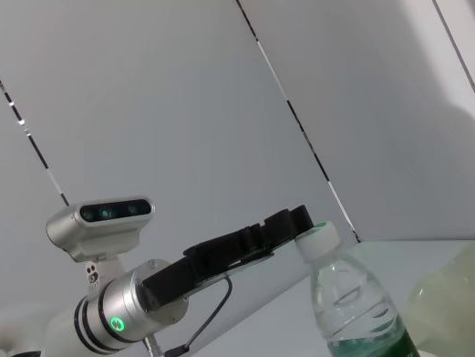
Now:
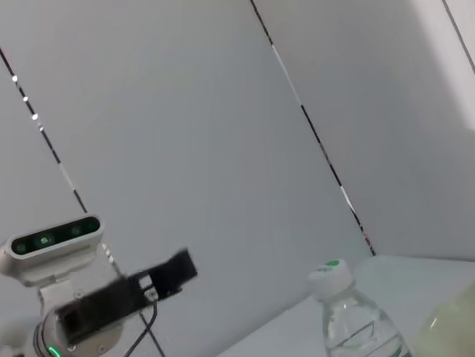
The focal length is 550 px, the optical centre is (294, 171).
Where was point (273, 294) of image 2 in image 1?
[259, 282]
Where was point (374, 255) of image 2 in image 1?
[359, 242]
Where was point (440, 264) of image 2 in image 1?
[425, 244]
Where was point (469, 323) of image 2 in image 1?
[456, 292]
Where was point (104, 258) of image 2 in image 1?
hidden
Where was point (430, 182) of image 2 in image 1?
[413, 162]
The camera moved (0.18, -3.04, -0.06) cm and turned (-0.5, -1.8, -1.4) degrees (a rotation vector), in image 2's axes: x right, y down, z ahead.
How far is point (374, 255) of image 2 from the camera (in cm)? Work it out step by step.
Same point in image 1: (359, 242)
Lens distortion: small
Corrected for the turn = (359, 242) rotated by (0.5, 1.8, 1.4) degrees = (375, 239)
Disparity in y = 239 - 255 = -16 px
Pixels from centre = 239 - 171 = 68 px
Depth = (focal length × move down - pixels from centre × move ahead) / disparity = (550 × (-3.04) - 68 × (-0.06)) / (-16) = (-1672 - (-4.08)) / (-16) = -1667.92 / (-16) = 104.2 cm
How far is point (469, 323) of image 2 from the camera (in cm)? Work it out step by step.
Same point in image 1: (456, 292)
Lens distortion: small
Corrected for the turn = (456, 292) rotated by (0.5, 1.8, 1.4) degrees = (472, 292)
Disparity in y = 292 - 323 = -31 px
Pixels from centre = 292 - 171 = 121 px
Depth = (focal length × move down - pixels from centre × move ahead) / disparity = (550 × (-3.04) - 121 × (-0.06)) / (-31) = (-1672 - (-7.26)) / (-31) = -1664.74 / (-31) = 53.7 cm
